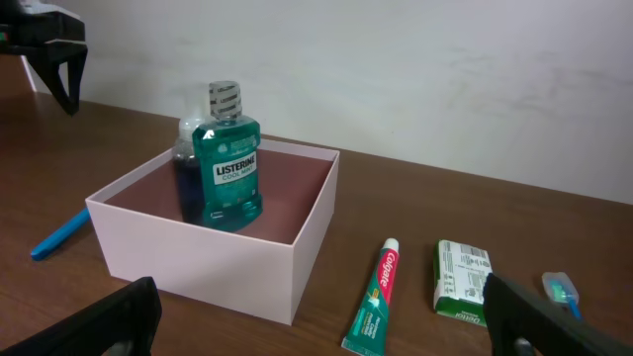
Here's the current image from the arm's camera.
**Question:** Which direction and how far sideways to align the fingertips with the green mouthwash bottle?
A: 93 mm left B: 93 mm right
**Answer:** A

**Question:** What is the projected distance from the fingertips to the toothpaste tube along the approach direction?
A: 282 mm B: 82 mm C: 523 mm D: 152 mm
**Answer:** D

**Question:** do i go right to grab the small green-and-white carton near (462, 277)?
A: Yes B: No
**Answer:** A

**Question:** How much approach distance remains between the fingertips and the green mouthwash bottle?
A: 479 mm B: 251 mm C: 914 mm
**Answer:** B

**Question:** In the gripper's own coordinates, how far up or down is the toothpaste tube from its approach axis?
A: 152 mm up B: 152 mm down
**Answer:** B

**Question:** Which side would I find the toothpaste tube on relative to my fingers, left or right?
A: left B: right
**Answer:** B

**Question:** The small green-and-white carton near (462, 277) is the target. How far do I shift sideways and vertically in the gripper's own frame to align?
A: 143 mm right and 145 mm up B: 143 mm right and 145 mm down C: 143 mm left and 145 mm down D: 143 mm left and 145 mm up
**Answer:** B

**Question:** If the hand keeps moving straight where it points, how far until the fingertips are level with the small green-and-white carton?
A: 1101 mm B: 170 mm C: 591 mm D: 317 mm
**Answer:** B

